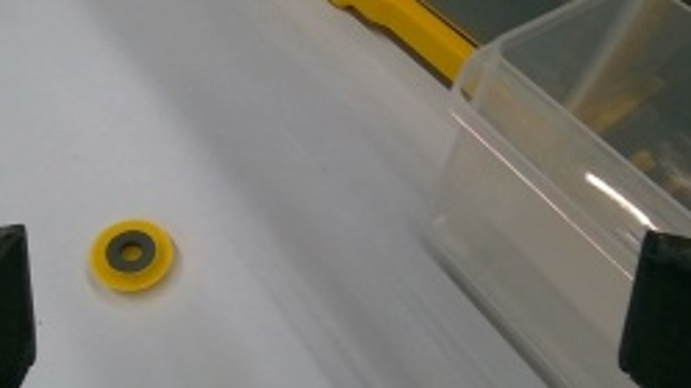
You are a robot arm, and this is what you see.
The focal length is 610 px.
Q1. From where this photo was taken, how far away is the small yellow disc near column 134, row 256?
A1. The camera is separated from the small yellow disc near column 134, row 256 by 22.1 centimetres.

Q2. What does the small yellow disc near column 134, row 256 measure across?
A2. The real width of the small yellow disc near column 134, row 256 is roughly 2.9 centimetres.

